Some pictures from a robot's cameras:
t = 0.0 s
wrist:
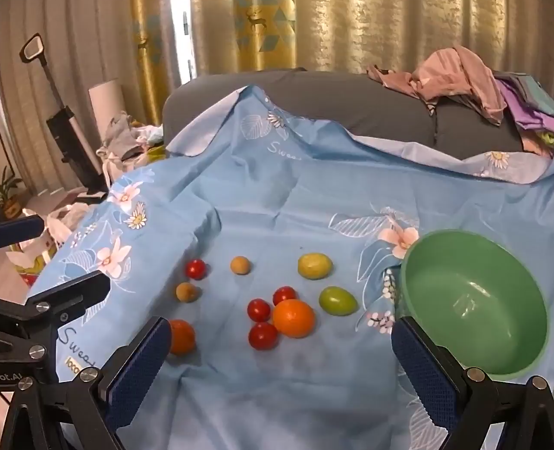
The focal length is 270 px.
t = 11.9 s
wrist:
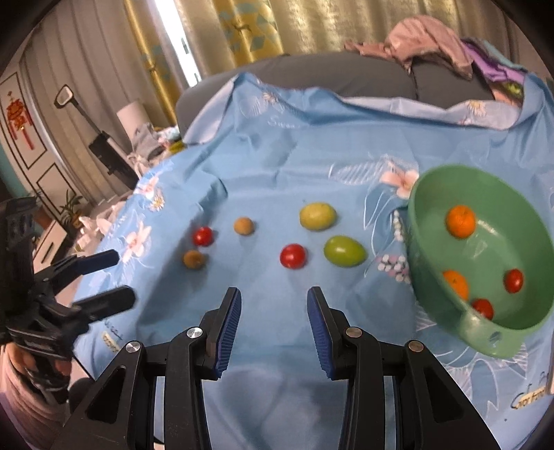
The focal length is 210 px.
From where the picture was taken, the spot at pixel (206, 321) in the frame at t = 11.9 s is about 86 mm away.
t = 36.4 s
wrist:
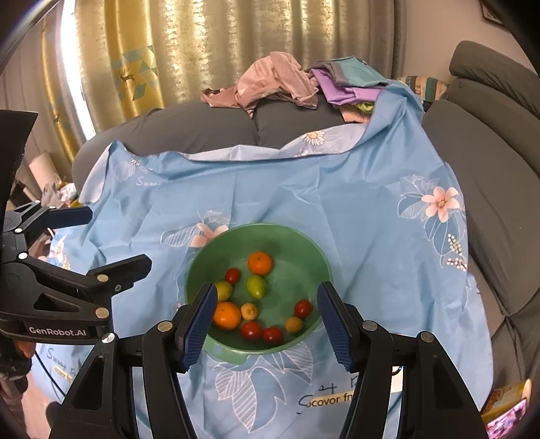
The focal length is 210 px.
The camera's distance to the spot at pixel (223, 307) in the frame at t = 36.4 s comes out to 282 mm.
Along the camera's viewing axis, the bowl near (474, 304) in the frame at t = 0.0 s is 277 mm out.
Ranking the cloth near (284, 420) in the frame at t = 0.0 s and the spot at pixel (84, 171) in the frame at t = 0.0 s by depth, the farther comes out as the spot at pixel (84, 171) in the frame at t = 0.0 s.
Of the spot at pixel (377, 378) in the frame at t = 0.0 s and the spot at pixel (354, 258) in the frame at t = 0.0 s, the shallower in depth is the spot at pixel (377, 378) in the frame at t = 0.0 s.
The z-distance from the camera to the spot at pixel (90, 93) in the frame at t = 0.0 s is 876 mm.
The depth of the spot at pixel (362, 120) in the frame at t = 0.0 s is 589 mm.
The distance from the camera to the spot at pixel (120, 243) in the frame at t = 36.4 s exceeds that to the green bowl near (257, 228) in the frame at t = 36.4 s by 51 mm.
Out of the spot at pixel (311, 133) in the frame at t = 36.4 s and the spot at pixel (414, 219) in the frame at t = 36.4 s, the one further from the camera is the spot at pixel (311, 133) in the frame at t = 36.4 s.
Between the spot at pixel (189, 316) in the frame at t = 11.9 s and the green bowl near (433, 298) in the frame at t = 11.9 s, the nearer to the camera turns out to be the green bowl near (433, 298) in the frame at t = 11.9 s.
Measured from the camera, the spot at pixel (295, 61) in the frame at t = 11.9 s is 449 mm away.
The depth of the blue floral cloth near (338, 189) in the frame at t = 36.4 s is 518 mm.
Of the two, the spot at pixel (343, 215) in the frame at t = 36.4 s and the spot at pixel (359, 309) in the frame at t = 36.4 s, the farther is the spot at pixel (343, 215) in the frame at t = 36.4 s.
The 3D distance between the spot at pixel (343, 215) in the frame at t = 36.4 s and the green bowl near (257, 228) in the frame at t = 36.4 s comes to 227 mm.
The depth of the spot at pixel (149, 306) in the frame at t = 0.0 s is 285 mm.
